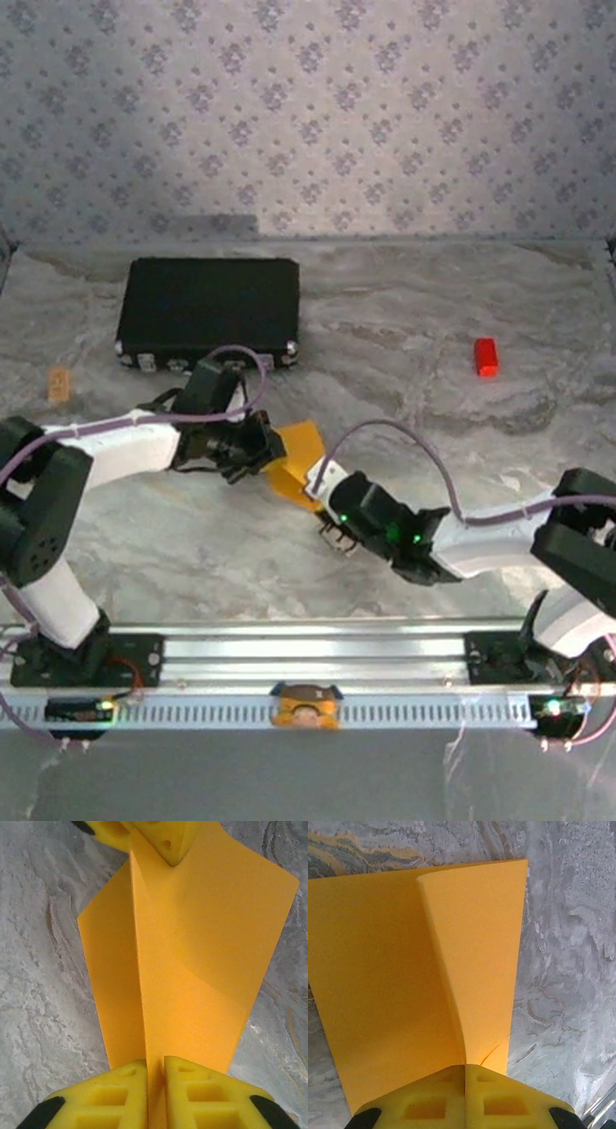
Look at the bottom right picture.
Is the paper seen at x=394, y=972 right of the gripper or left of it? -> left
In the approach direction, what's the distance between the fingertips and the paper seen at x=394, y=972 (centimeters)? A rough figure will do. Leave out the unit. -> 2
